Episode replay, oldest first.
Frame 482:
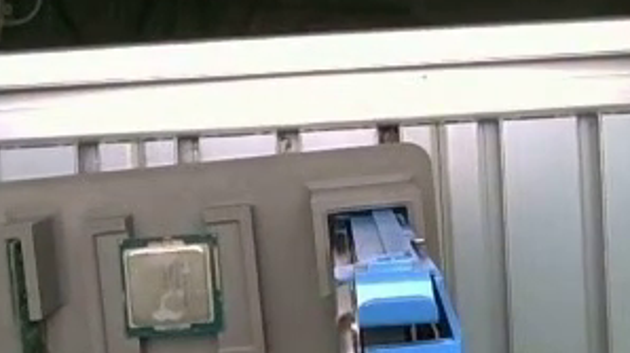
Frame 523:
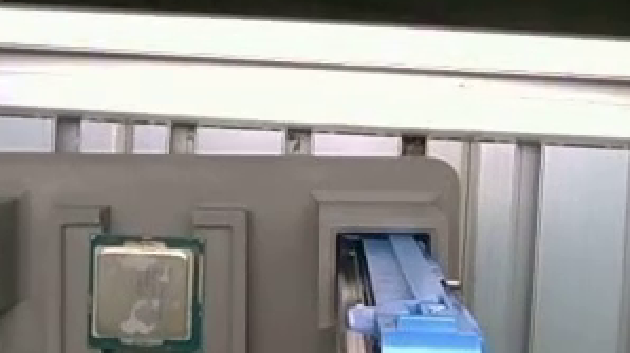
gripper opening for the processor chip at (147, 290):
3.6 centimetres
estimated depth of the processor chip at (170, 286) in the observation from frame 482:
31.1 centimetres
